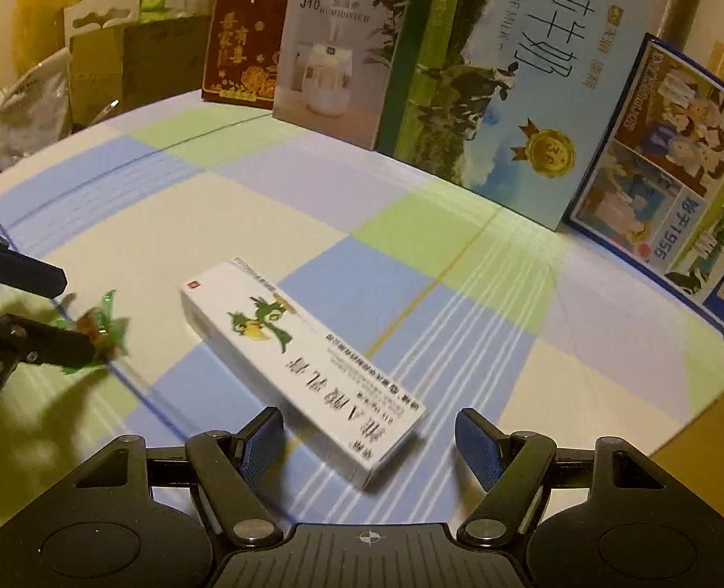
### i need the depth for the candy located at column 98, row 328
Options: 6 inches | 17 inches | 11 inches | 4 inches
6 inches

### Which of the two, the white medicine box located at column 302, row 367 or pixel column 335, row 233, is further from the camera?
Options: pixel column 335, row 233 | the white medicine box located at column 302, row 367
pixel column 335, row 233

### How far is pixel column 285, row 141 from where the picture was taken?
Options: 10 inches | 23 inches | 7 inches | 15 inches
15 inches

### Tell me the distance from the viewpoint to pixel column 487, row 428.
Options: 6 inches | 4 inches
4 inches

### depth of pixel column 502, row 238
Options: 7 inches | 4 inches | 3 inches | 13 inches
13 inches

